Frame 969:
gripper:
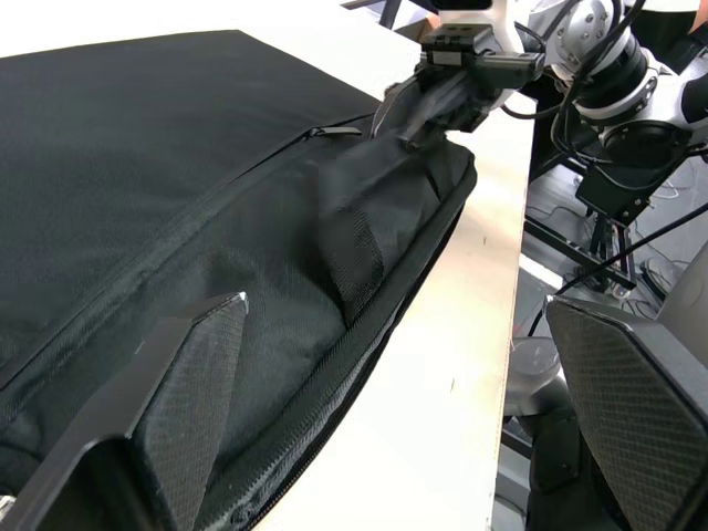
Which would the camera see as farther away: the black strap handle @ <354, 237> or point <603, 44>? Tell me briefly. Farther: point <603, 44>
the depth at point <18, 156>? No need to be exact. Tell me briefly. It's roughly 25 cm from the lens.
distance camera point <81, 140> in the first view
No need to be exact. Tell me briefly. Around 27 cm.
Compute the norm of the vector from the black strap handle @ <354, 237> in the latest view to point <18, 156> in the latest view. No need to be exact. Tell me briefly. ~20 cm
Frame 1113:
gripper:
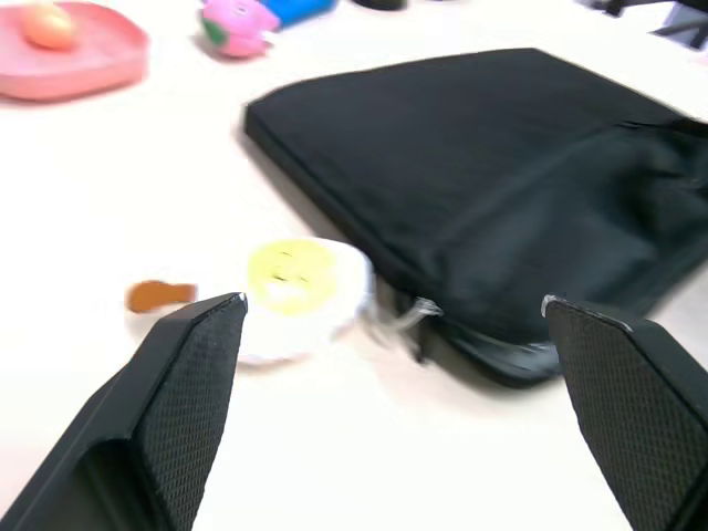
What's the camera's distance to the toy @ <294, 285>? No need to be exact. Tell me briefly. Maybe 23 cm.
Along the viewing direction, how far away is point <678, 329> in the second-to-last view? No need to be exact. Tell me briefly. Approximately 31 cm.
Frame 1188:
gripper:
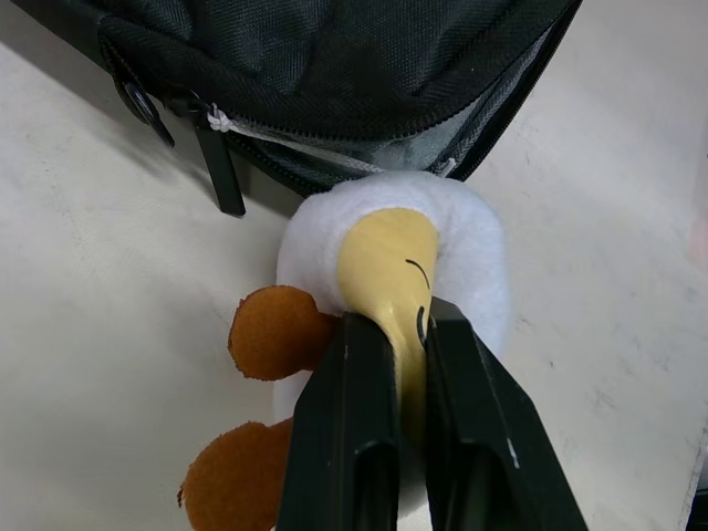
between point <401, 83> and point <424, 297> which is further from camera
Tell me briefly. Point <401, 83> lies farther out.
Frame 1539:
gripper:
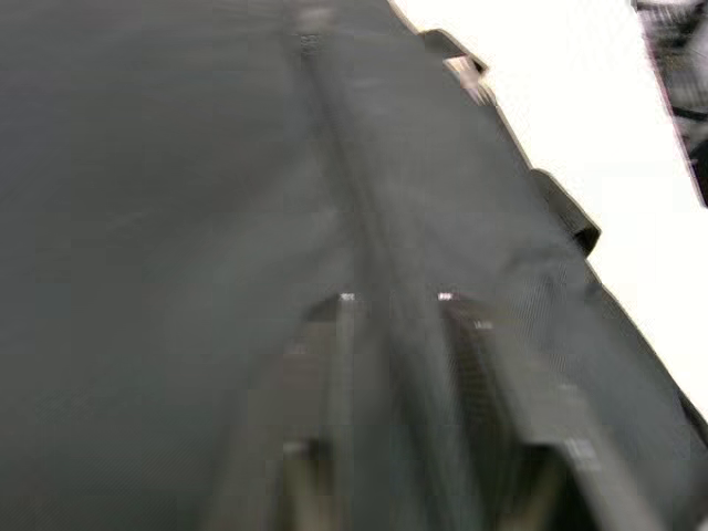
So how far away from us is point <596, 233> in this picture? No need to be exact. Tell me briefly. About 23 cm from the camera.
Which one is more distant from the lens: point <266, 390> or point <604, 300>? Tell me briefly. Point <604, 300>, I'd say.
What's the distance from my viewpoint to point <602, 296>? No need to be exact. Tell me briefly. Somewhere near 18 cm.
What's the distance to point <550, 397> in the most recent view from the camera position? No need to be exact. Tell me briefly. It's 6 cm away.
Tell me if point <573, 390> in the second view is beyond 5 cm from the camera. yes
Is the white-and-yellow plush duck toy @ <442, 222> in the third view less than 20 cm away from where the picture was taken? yes
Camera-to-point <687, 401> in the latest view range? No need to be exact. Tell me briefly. Looks like 16 cm.
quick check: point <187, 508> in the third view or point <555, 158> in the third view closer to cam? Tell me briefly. Point <187, 508> in the third view is in front.
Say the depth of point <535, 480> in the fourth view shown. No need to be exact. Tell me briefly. Roughly 6 cm from the viewpoint.
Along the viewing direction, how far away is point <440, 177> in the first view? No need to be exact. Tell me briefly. 34 cm from the camera.
